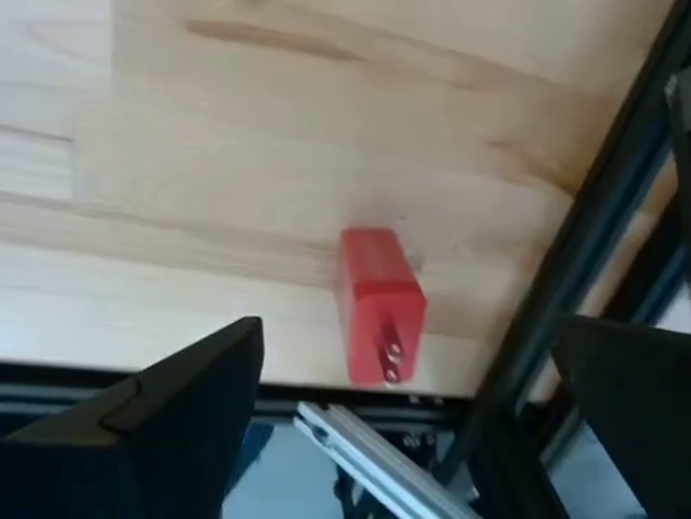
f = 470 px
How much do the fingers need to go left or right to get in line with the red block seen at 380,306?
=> That's 7 millimeters to the left.
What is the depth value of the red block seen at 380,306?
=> Somewhere near 180 millimeters.
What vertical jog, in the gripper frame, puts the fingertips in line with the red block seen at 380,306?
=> You'd move 24 millimeters down.
